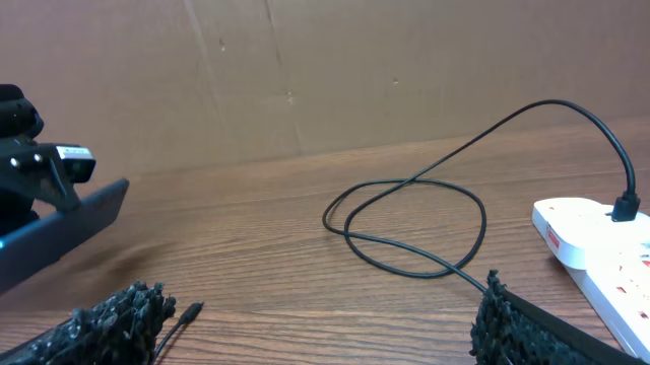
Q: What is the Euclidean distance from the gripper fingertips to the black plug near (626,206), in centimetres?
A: 30.3
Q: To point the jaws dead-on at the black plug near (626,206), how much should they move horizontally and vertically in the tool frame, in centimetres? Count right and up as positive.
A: 24.7, -5.9
